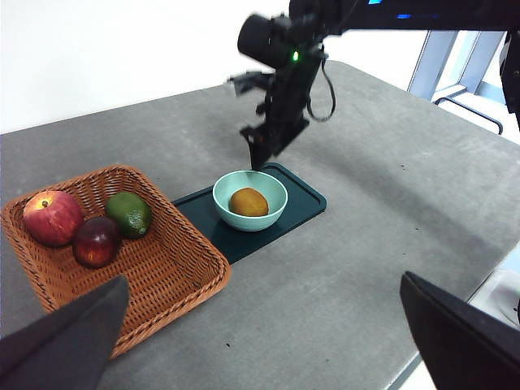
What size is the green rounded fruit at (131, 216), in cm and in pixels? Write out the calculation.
True size ≈ 7.8 cm
Opposite edges: (114, 193), (145, 233)
Apparent size = sqrt((145 - 114)^2 + (233 - 193)^2) = 51 px
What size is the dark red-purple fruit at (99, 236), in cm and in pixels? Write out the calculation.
True size ≈ 6.7 cm
Opposite edges: (85, 265), (109, 218)
Apparent size = sqrt((109 - 85)^2 + (265 - 218)^2) = 53 px
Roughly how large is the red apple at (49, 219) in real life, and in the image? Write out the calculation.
True size ≈ 7.1 cm
Opposite edges: (37, 240), (66, 193)
Apparent size = sqrt((66 - 37)^2 + (240 - 193)^2) = 55 px
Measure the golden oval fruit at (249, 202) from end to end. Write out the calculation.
True size ≈ 6.0 cm
Opposite edges: (230, 202), (266, 202)
Apparent size = 266 - 230 = 36 px
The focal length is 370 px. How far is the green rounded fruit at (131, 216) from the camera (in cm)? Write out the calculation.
Distance from the camera = focal length * true size / apparent size = 370 * 7.8 / 51 = 56.6 cm
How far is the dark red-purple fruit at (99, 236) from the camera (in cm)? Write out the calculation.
Distance from the camera = focal length * true size / apparent size = 370 * 6.7 / 53 = 46.8 cm
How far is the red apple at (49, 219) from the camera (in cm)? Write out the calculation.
Distance from the camera = focal length * true size / apparent size = 370 * 7.1 / 55 = 47.8 cm
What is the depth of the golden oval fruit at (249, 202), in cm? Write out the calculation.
Distance from the camera = focal length * true size / apparent size = 370 * 6.0 / 36 = 61.7 cm
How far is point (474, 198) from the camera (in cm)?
74.4
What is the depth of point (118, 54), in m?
0.807
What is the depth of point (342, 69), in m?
1.222
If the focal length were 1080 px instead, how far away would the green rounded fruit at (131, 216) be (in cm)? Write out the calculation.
Distance from the camera = focal length * true size / apparent size = 1080 * 7.8 / 51 = 165.2 cm
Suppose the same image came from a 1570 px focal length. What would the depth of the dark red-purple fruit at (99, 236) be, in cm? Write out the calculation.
Distance from the camera = focal length * true size / apparent size = 1570 * 6.7 / 53 = 198.5 cm
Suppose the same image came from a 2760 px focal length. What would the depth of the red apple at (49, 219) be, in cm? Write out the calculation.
Distance from the camera = focal length * true size / apparent size = 2760 * 7.1 / 55 = 356.3 cm
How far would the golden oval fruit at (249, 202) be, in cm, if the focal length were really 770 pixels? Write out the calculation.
Distance from the camera = focal length * true size / apparent size = 770 * 6.0 / 36 = 128.3 cm
